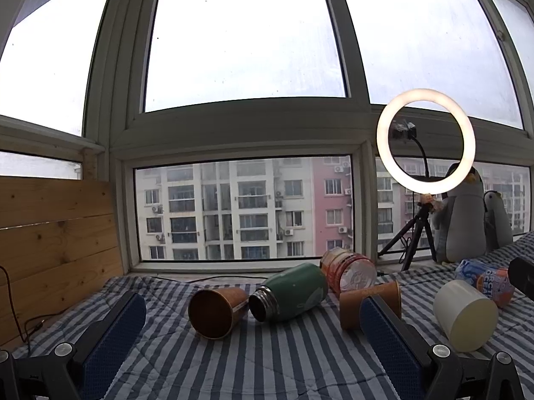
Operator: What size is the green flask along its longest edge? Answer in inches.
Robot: Probably 5.3 inches.
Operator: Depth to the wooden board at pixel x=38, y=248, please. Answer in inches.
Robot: About 14.7 inches from the camera.
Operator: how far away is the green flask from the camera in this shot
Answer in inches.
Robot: It's roughly 14.9 inches from the lens.
